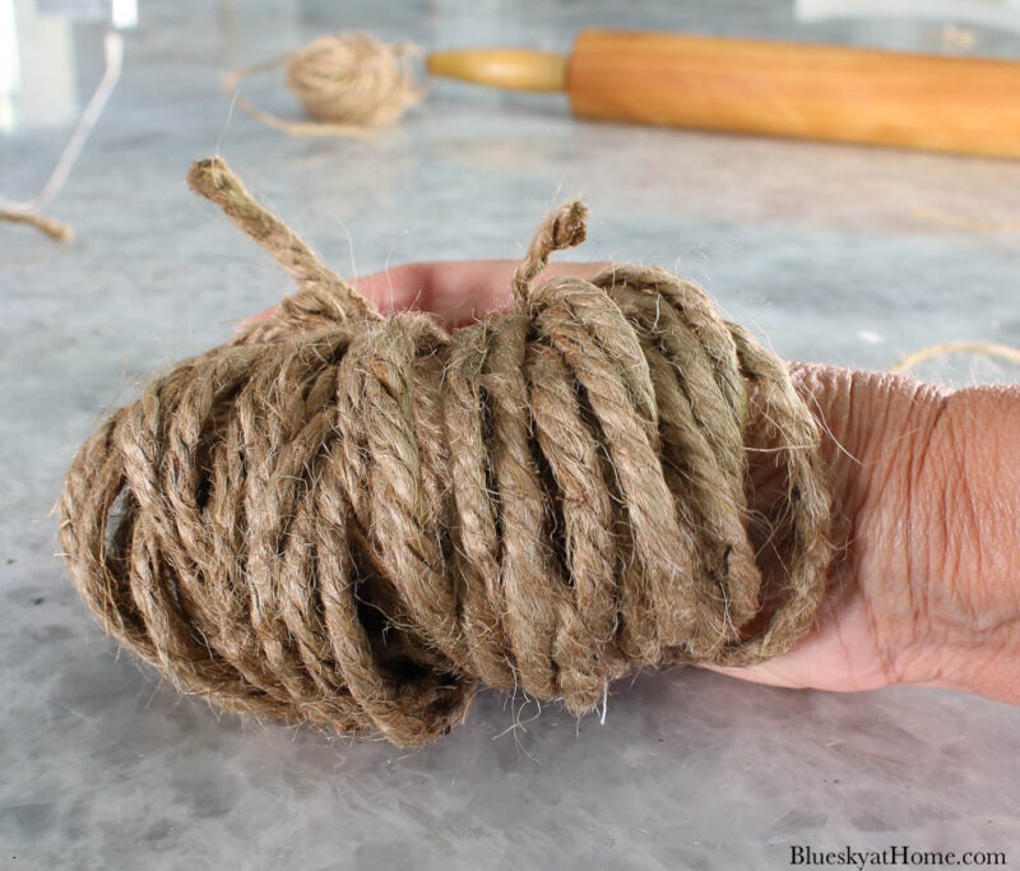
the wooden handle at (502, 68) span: 3.5 inches
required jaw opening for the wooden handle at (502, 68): 1.0 inches
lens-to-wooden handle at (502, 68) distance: 46.4 inches
